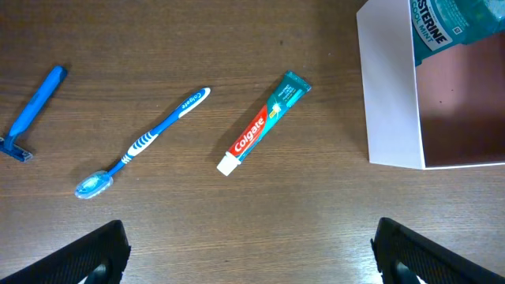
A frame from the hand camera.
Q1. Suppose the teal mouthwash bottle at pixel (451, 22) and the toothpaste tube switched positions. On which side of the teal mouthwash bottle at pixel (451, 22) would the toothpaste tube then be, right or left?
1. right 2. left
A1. 1. right

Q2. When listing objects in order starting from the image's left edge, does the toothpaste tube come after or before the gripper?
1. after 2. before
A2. 1. after

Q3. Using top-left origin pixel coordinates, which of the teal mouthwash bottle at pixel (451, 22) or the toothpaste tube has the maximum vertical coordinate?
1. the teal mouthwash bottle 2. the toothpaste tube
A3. 2. the toothpaste tube

